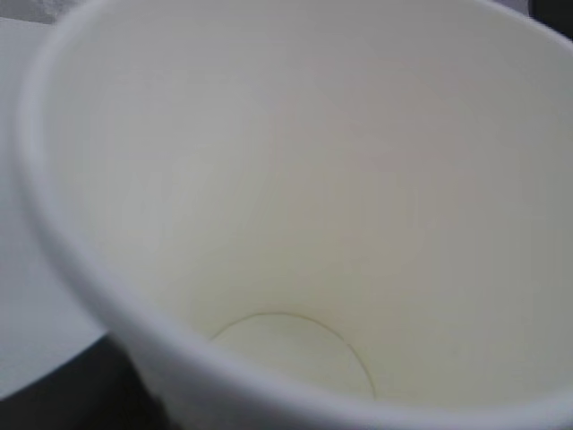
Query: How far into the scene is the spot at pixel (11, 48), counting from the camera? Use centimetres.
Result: 43.1
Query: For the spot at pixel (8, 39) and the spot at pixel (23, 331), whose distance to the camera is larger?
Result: spot at pixel (8, 39)
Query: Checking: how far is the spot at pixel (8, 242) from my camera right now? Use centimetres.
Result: 24.4
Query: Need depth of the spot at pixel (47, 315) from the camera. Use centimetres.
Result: 21.4
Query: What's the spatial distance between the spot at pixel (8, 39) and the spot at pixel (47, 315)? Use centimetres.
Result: 35.6
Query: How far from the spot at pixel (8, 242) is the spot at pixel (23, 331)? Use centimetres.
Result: 6.3
